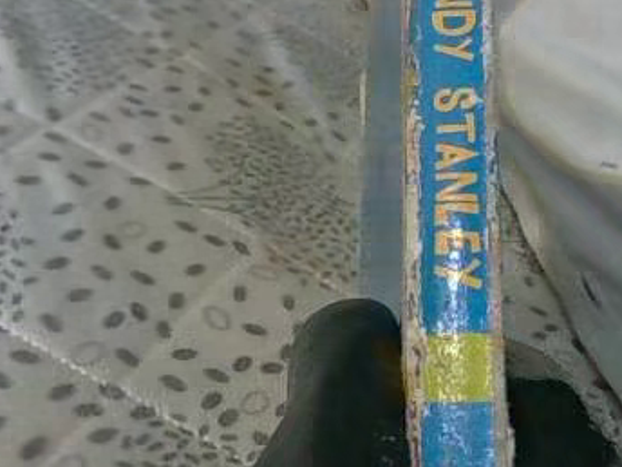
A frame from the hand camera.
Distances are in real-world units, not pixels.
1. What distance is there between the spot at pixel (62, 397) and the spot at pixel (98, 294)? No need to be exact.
The distance is about 4 cm.
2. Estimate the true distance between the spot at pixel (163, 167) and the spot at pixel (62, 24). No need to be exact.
About 11 cm.
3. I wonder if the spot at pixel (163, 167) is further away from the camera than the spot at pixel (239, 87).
nope
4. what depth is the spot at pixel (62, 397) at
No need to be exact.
Looks like 23 cm.
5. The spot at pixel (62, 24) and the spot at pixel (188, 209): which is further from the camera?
Probably the spot at pixel (62, 24).
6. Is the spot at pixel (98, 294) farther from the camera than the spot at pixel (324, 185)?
nope
